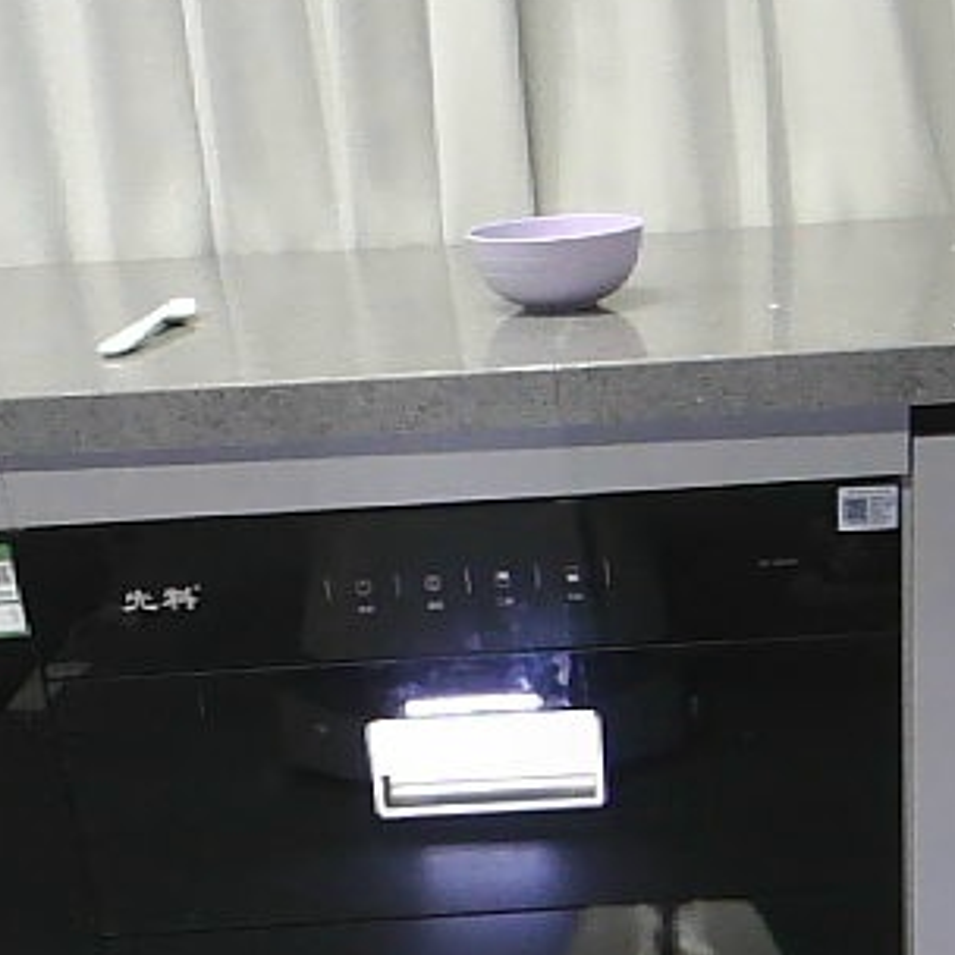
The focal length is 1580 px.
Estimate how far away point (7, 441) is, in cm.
100.2
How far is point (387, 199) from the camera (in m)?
1.576
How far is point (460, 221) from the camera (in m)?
1.578
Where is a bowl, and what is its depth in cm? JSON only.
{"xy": [541, 259], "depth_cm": 111.4}
